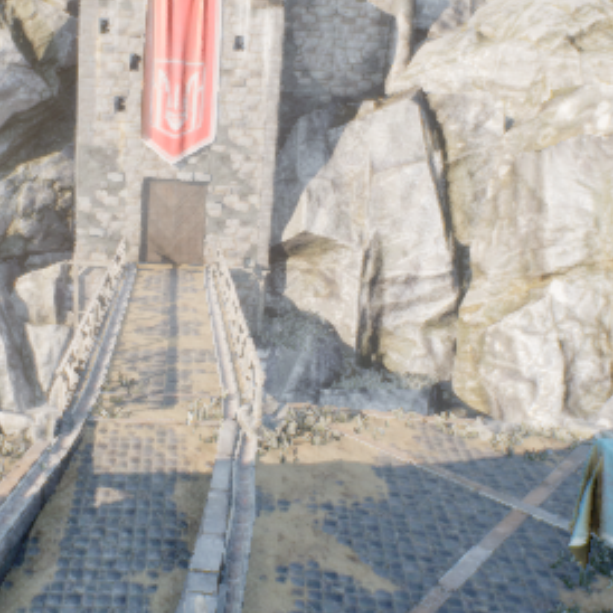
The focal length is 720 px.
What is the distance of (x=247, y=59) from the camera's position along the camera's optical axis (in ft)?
102

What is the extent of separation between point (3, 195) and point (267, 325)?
13805mm

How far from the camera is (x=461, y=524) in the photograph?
43.3 feet

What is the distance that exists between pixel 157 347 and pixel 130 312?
406cm

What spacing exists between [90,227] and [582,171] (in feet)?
67.7

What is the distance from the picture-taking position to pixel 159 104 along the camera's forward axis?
101 ft

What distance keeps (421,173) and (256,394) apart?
1942cm

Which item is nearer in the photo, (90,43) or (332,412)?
(332,412)

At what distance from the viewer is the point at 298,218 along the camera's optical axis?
1322 inches

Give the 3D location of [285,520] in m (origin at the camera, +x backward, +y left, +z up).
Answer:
(-12.59, 0.45, -3.59)

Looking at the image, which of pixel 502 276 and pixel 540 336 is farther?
pixel 502 276

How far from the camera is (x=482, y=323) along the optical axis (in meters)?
30.7

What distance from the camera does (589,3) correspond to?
109 ft

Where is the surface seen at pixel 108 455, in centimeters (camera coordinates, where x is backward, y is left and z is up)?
(-1445, 409, -299)

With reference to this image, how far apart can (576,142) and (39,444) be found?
2357cm

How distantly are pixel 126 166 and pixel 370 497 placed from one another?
22.3m

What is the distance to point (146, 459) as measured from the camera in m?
14.5

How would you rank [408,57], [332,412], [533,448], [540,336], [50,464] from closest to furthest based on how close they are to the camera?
[50,464] → [533,448] → [332,412] → [540,336] → [408,57]

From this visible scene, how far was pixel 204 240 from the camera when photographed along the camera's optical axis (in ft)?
108

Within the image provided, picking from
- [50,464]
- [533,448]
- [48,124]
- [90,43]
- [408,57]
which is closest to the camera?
[50,464]

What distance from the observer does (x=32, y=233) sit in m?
32.5

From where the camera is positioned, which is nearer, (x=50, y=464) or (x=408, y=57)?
(x=50, y=464)

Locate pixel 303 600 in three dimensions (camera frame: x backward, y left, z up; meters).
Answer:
(-10.58, 0.13, -4.11)
